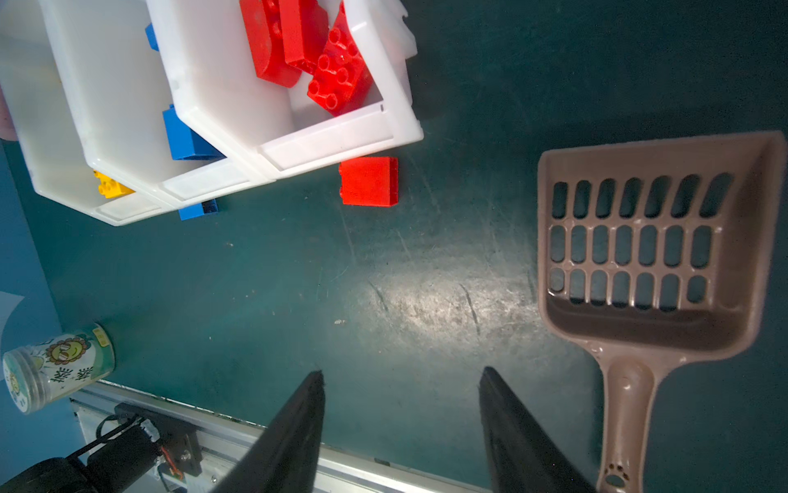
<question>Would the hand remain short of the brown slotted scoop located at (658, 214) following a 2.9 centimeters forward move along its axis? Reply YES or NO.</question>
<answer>YES.</answer>
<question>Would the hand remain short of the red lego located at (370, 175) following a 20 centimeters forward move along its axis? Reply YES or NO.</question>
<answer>NO.</answer>
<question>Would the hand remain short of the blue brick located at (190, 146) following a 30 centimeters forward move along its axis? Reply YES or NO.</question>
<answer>NO.</answer>
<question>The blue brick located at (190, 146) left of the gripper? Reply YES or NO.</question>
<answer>YES.</answer>
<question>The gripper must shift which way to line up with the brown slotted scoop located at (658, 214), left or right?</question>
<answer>Right, no doubt.</answer>
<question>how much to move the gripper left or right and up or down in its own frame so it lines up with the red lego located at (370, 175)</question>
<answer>It's 0.015 meters left and 0.031 meters up in the gripper's frame.</answer>
